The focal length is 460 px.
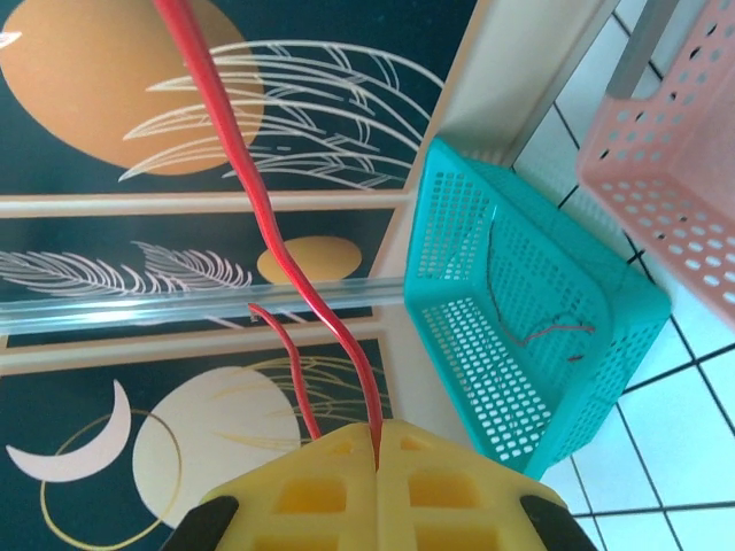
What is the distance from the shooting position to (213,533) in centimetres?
5.6

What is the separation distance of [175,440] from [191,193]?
389 millimetres

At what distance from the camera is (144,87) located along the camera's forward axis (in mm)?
436

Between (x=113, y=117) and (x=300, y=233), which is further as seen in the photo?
(x=300, y=233)

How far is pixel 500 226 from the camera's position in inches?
23.84

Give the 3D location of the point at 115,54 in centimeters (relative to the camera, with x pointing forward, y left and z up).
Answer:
(40.2, 22.6, 20.2)

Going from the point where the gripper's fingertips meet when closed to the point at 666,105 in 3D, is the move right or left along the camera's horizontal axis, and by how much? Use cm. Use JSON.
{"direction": "right", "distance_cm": 20.9}

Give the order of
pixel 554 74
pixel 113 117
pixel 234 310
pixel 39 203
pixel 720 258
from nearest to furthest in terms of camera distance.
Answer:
pixel 720 258 → pixel 113 117 → pixel 554 74 → pixel 39 203 → pixel 234 310

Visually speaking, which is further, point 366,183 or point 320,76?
point 366,183

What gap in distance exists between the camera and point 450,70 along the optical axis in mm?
481

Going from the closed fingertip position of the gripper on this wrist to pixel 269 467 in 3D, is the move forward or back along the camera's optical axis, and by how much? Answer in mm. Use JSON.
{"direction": "back", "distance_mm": 22}

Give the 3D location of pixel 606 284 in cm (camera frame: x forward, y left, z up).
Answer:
(34.6, -18.4, -0.3)

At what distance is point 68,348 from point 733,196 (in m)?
0.872

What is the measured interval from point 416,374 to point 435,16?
578mm

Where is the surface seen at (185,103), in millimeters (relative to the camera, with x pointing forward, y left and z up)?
(460, 185, 180)

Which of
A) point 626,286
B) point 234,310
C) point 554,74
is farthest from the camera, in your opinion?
point 234,310

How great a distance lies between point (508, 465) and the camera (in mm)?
468

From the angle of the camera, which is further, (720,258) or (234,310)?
(234,310)

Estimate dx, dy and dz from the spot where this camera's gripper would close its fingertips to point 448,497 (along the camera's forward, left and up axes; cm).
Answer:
(-2.2, -1.1, 0.0)

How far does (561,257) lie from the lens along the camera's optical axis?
0.341 meters

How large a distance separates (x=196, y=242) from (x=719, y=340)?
623mm

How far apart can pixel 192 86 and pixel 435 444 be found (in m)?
0.466

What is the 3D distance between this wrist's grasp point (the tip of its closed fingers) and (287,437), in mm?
694

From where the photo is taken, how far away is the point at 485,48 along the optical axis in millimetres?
465

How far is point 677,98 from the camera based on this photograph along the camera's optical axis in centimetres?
31.5

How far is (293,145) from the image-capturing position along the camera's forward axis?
1.758 ft

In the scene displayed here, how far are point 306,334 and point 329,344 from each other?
46 mm
